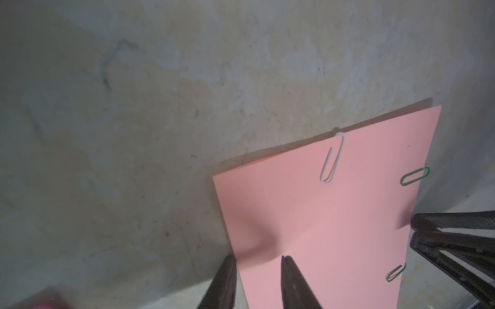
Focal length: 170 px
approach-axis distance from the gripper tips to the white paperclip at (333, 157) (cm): 2.4
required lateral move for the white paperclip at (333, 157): right
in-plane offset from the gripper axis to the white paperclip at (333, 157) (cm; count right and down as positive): [4.3, -4.8]
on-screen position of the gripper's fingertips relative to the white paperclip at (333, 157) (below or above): below
